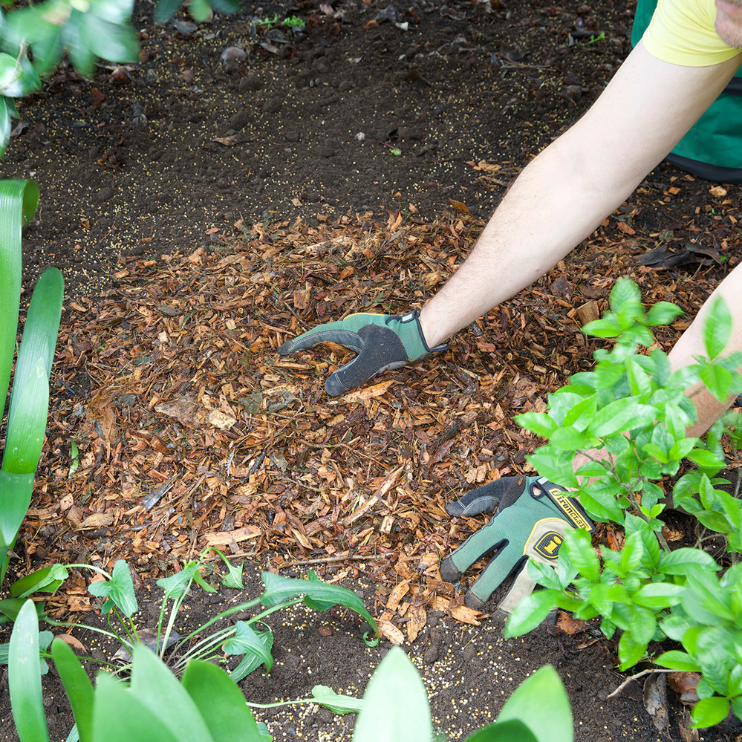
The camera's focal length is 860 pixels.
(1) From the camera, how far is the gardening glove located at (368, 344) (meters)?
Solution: 1.166
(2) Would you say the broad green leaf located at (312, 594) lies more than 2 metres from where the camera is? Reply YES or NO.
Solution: NO.
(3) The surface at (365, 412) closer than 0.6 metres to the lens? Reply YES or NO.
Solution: NO.
